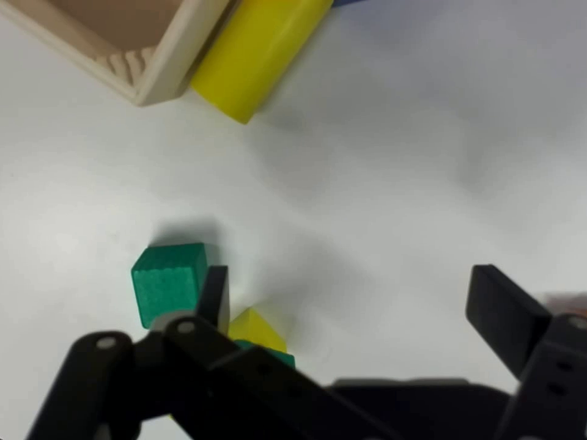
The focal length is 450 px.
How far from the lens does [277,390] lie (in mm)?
85

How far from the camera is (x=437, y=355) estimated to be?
0.245 meters

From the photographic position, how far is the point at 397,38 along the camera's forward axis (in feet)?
0.642

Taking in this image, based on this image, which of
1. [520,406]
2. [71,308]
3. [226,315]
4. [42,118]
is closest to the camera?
[520,406]

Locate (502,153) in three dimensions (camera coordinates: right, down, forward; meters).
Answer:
(0.096, -0.031, 0.212)

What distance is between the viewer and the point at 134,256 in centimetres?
22.0

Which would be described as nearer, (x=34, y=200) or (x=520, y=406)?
(x=520, y=406)

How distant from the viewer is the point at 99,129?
0.201m

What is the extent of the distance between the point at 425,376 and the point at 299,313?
0.261 feet

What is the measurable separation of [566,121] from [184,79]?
0.555ft

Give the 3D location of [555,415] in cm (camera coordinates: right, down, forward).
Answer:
(4.4, 3.3, 7.8)

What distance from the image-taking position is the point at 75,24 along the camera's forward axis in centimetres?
16.9

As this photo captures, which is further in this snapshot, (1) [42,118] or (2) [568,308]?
(2) [568,308]

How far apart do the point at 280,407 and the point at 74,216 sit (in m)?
0.173

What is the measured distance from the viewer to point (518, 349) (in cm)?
13.4

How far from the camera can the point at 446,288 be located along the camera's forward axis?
0.764 feet

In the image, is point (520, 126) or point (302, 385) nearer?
point (302, 385)

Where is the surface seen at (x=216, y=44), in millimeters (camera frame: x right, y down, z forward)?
(-30, -68, 172)

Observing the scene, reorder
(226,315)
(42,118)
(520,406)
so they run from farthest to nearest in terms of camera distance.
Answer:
(42,118) > (226,315) > (520,406)

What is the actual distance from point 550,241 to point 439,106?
8.8 cm

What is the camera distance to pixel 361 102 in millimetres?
203

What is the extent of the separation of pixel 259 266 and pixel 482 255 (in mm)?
110

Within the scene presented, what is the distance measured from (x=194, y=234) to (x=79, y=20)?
105mm
